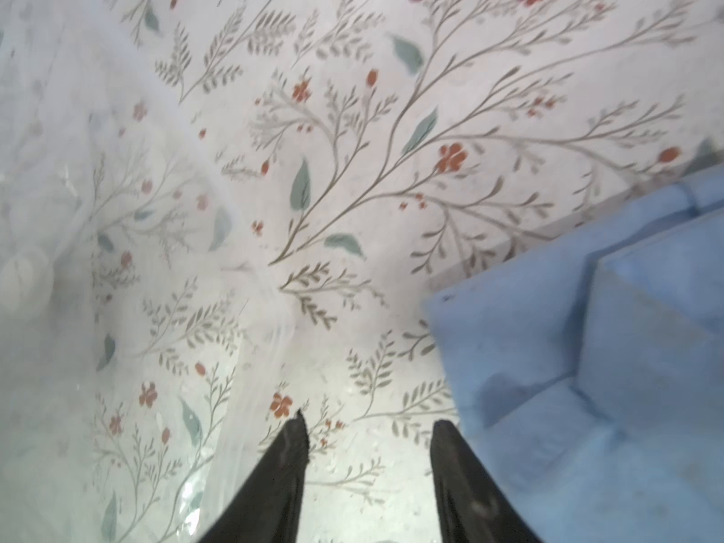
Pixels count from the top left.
Looking at the surface at 659,99 and the surface at 37,301, the camera sits closer to the surface at 659,99.
In camera coordinates, the surface at 201,219 has a depth of 21.4 cm.
From the lens, the surface at 194,69 is about 22.9 cm away.
Looking at the surface at 283,203 and the surface at 66,147, the one further back is the surface at 66,147.
